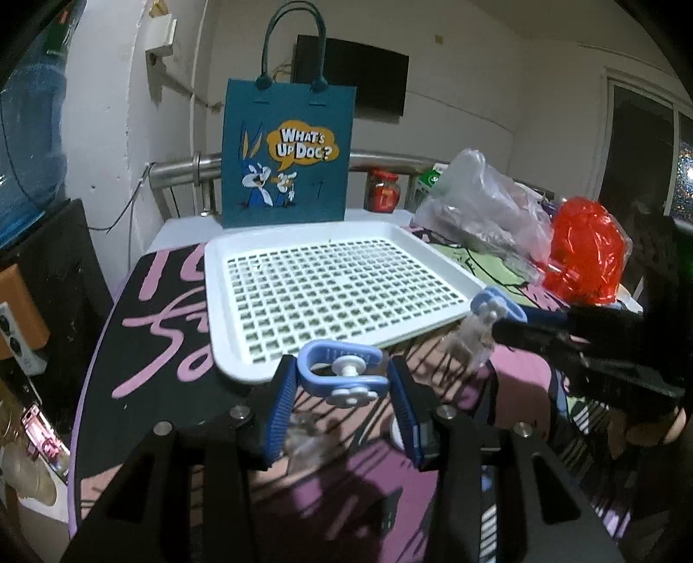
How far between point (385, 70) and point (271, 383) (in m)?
1.874

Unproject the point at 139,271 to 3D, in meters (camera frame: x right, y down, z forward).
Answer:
(-0.310, -0.032, 0.316)

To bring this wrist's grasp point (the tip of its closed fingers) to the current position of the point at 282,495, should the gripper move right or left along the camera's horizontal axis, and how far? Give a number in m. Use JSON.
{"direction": "left", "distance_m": 0.039}

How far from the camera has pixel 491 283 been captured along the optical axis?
1.263ft

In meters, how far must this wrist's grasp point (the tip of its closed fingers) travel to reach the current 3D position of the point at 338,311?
0.147

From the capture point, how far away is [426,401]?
0.085 meters

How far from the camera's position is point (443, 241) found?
0.514 m

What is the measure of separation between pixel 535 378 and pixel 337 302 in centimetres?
24.2

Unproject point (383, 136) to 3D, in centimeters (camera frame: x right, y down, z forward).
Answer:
(28.1, -107.8, 159.7)

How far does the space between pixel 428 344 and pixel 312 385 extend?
0.190 m

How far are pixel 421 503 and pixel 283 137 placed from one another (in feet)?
1.837

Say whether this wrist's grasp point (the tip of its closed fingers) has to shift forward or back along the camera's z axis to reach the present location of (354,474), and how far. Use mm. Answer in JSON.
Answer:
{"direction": "forward", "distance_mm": 19}

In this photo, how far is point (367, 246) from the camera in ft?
1.384

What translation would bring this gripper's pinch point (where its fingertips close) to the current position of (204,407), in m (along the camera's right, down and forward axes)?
(-0.109, 0.056, 0.045)

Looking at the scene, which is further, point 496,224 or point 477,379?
point 496,224

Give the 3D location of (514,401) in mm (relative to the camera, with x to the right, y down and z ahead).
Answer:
(166, 105, 203)

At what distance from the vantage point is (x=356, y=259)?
0.379m

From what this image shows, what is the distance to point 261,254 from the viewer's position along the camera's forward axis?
0.364 meters

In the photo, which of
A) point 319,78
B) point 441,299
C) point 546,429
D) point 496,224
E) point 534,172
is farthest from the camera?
point 534,172

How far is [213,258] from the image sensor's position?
0.295 m

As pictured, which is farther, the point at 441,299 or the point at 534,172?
the point at 534,172

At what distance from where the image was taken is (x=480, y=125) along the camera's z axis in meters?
1.759

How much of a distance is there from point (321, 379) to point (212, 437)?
5.2cm

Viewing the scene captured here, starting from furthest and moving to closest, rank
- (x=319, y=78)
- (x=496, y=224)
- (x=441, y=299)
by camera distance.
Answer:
(x=496, y=224), (x=319, y=78), (x=441, y=299)

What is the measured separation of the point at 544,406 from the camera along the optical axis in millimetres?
193

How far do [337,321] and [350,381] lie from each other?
158 millimetres

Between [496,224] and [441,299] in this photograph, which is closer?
[441,299]
